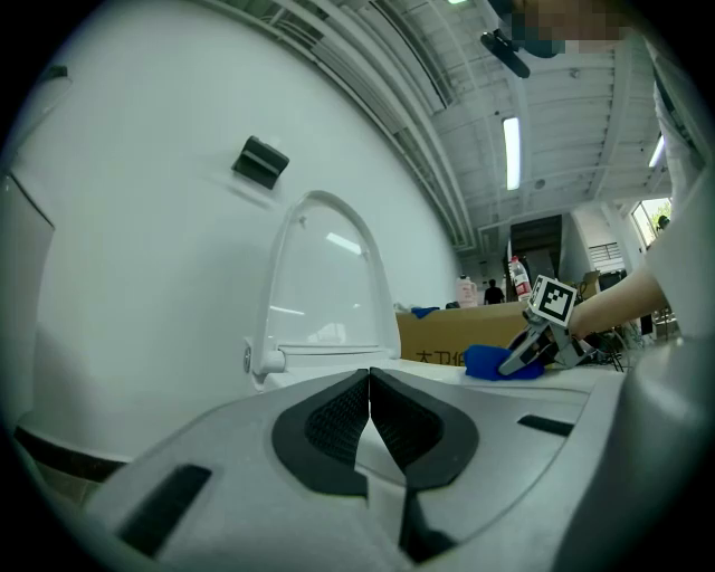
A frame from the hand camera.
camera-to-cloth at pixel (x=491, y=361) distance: 25.3 centimeters
